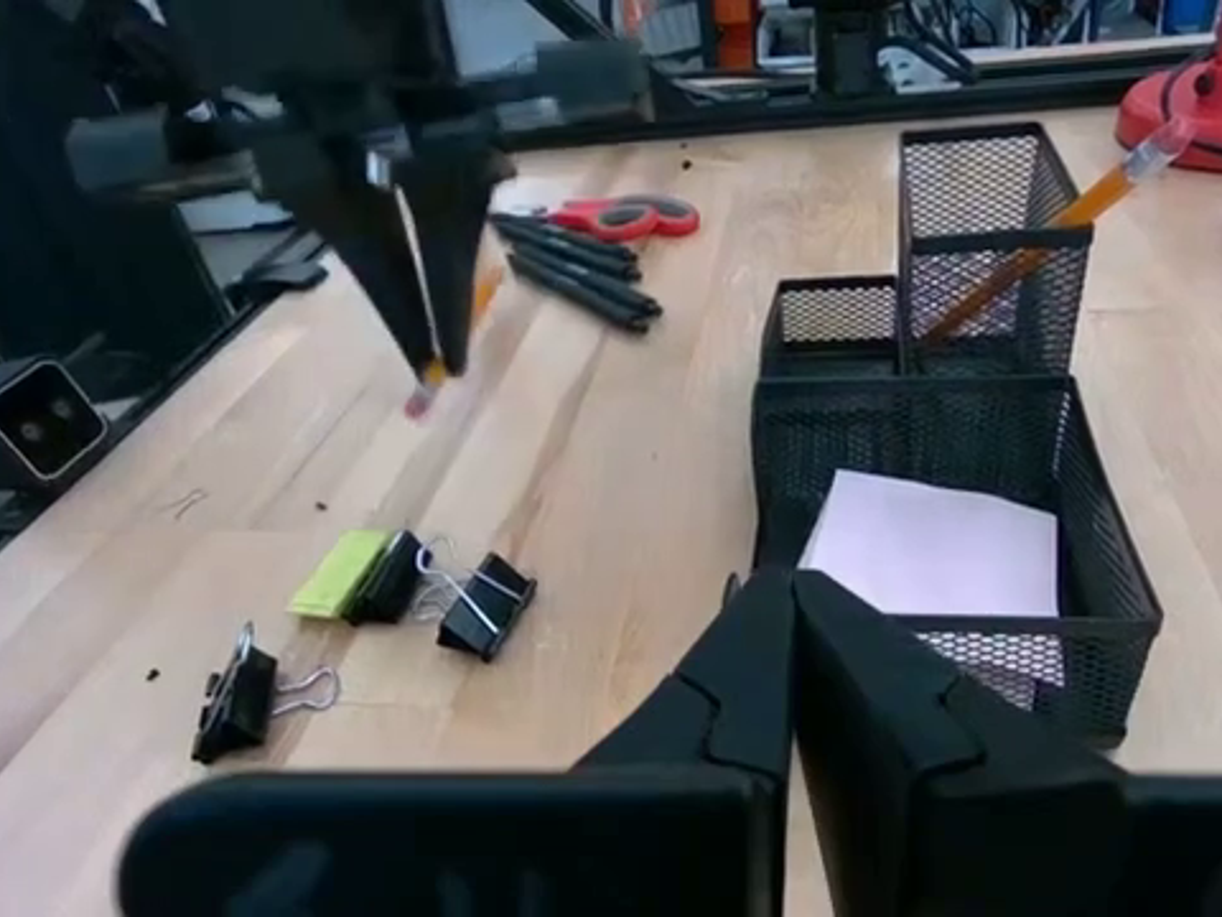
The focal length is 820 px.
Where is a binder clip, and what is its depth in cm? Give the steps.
Position in the image: (500, 589)
Endpoints: (440, 645), (498, 558)
Apparent span = sqrt((498 - 440)**2 + (645 - 558)**2) = 105 px
Real span ~ 3.5 cm
Depth = focal length * real span / apparent span = 820 * 3.5 / 105 = 27.3 cm
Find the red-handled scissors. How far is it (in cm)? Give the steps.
Position in the image: (630, 217)
Endpoints: (561, 223), (698, 212)
Apparent span = sqrt((698 - 561)**2 + (223 - 212)**2) = 137 px
Real span ~ 9.0 cm
Depth = focal length * real span / apparent span = 820 * 9.0 / 137 = 53.9 cm
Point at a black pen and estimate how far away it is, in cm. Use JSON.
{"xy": [589, 278], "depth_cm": 46.6}
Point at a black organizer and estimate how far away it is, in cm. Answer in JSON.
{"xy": [950, 416], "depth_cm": 27.6}
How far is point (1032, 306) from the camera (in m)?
0.262
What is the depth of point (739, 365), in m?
0.395
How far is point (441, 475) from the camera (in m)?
0.354
